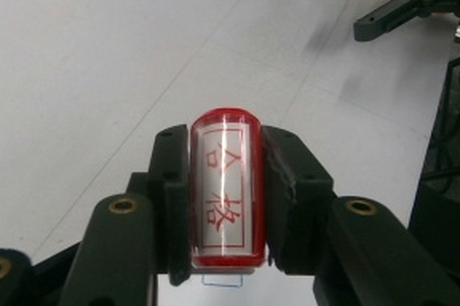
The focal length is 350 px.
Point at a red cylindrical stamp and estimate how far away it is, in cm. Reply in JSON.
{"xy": [226, 153], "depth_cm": 10.3}
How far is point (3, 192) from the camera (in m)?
0.223
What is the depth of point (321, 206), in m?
0.084
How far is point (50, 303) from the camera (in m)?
0.068
